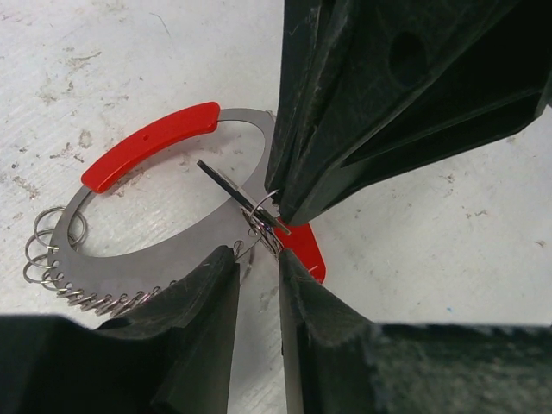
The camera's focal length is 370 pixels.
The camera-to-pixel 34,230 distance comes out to 18.9 cm.
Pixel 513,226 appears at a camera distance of 23.6 cm.
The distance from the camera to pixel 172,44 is 22.1 cm.
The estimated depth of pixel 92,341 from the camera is 4.0 cm.
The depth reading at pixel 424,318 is 21.5 cm.
